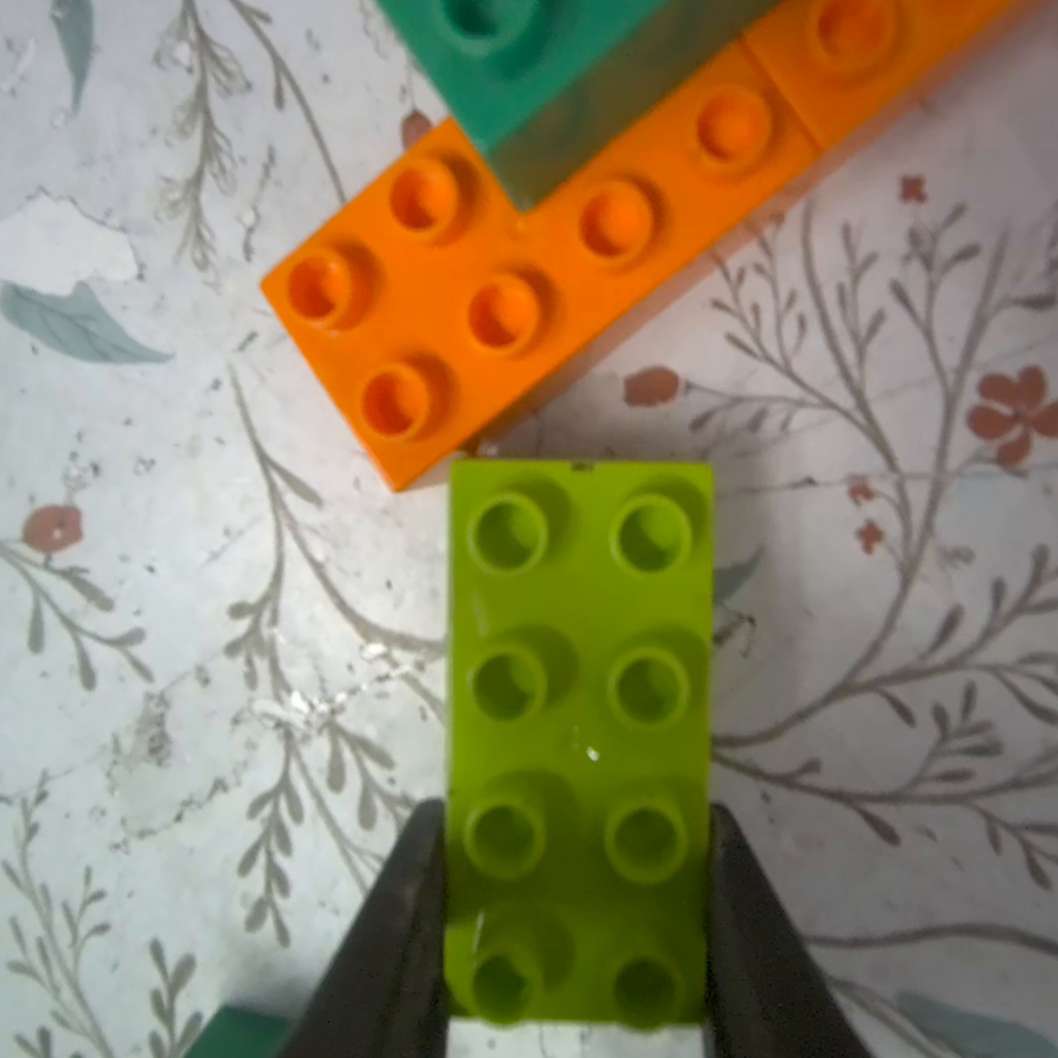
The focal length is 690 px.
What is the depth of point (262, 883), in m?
0.112
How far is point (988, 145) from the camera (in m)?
0.095
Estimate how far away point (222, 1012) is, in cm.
11.2
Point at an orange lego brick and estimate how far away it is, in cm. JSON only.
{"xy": [441, 295], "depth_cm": 8.7}
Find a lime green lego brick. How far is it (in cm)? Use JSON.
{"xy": [577, 820], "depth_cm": 8.0}
